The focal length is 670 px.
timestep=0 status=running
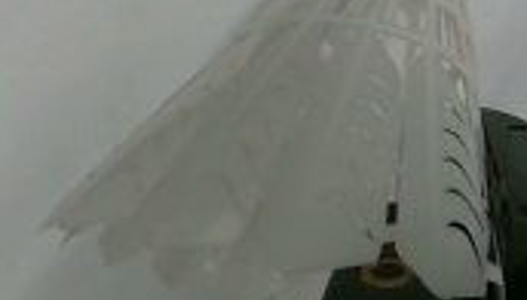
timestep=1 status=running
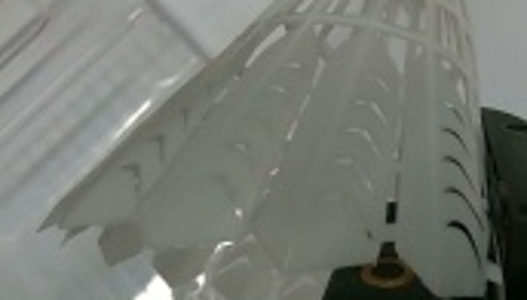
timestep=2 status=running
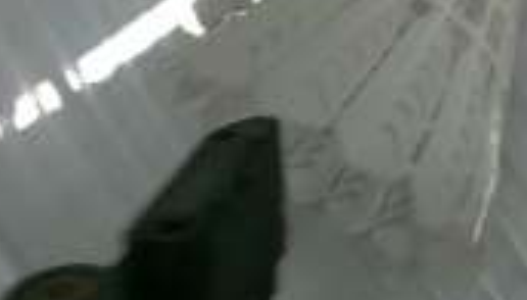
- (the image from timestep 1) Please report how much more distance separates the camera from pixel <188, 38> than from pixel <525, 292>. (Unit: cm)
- 24.9 centimeters
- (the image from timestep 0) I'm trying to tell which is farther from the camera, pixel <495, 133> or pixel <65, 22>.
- Pixel <65, 22>
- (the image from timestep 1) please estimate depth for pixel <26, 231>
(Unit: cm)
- 32.9 centimeters
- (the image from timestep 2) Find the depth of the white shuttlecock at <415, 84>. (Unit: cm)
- 13.7 centimeters
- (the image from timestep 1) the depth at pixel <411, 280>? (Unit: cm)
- 7.2 centimeters
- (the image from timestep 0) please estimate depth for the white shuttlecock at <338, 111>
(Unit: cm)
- 8.3 centimeters
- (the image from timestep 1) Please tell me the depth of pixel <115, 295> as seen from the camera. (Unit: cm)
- 30.9 centimeters
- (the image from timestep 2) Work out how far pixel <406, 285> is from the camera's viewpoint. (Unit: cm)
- 14.1 centimeters
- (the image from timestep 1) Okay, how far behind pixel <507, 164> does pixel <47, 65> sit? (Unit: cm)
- 25.5 centimeters
